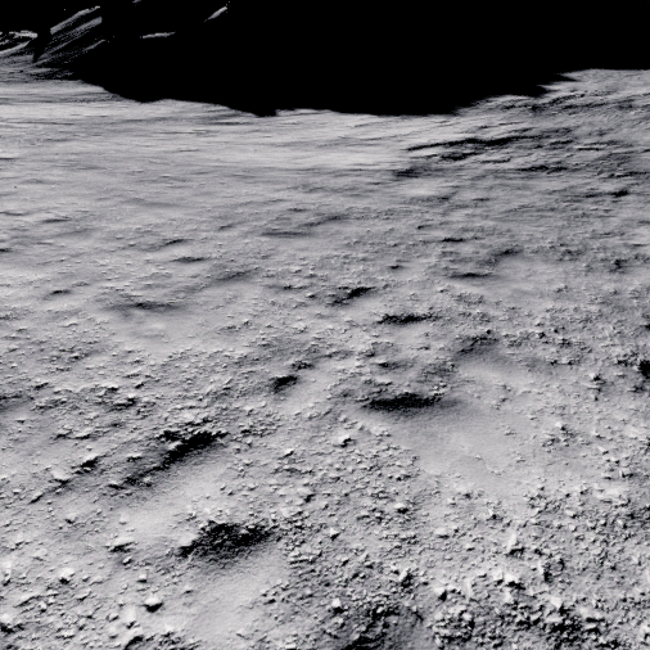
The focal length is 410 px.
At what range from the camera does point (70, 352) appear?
492 centimetres

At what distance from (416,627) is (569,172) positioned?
57.1 ft

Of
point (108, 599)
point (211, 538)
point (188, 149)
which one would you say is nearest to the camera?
point (108, 599)

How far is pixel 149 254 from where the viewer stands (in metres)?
7.81

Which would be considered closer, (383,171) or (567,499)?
(567,499)

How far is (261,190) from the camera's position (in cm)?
1253

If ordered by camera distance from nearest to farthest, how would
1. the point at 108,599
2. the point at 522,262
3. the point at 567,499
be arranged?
the point at 108,599 < the point at 567,499 < the point at 522,262

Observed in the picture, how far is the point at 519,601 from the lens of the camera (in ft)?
9.61

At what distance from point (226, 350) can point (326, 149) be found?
653 inches

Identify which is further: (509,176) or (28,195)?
(509,176)

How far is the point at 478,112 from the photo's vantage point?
2587cm

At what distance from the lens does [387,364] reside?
5.36 meters

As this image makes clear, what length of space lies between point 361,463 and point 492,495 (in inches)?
45.7

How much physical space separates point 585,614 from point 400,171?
15085 millimetres

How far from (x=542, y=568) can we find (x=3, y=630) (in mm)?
3672

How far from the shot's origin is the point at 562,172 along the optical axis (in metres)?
15.9

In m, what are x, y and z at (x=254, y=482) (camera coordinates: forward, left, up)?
(3.53, 0.62, -1.37)

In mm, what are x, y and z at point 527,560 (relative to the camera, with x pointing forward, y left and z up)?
(3201, -1520, -1784)

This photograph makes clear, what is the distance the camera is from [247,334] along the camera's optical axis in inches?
223

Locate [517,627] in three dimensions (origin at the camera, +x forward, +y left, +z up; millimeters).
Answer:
(2789, -1261, -2001)

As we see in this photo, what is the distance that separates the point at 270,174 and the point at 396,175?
459 centimetres

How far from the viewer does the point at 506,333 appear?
629 centimetres

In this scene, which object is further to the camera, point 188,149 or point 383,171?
point 188,149
